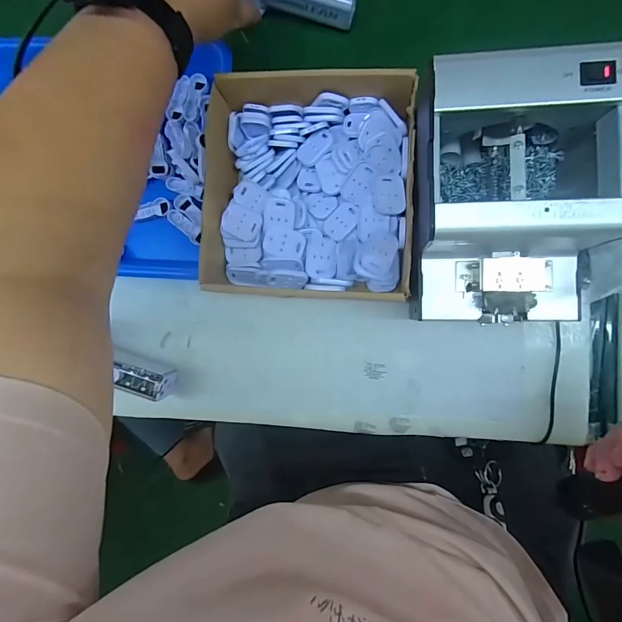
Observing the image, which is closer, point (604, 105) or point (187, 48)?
point (604, 105)

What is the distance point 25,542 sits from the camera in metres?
0.158

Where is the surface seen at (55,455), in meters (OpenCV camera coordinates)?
(-0.113, 0.064, 0.173)

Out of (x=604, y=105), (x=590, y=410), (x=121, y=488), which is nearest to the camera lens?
(x=604, y=105)

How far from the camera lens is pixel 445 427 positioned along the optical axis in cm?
36.7

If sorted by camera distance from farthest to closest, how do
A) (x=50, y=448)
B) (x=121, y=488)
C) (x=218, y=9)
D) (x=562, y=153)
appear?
(x=121, y=488), (x=218, y=9), (x=562, y=153), (x=50, y=448)

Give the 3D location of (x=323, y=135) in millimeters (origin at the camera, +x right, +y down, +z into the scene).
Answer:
(14, -173, 358)

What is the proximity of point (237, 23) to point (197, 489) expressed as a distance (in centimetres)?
127.1

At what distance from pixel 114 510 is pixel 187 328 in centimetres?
114.9

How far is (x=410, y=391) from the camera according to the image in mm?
372

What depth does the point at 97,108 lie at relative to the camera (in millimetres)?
226

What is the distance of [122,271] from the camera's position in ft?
1.404

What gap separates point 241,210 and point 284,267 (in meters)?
0.067

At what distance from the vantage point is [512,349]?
355 millimetres

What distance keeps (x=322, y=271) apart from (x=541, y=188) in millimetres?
202

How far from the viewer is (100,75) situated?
22.8 cm

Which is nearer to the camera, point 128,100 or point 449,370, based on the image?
point 128,100

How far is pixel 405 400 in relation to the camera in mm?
371

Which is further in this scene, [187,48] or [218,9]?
[218,9]

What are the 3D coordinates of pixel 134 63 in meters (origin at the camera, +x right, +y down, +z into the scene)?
(-0.116, -0.164, 0.245)

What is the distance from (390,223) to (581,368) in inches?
9.22

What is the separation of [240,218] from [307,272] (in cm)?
8.2

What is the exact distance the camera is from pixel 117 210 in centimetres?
24.7
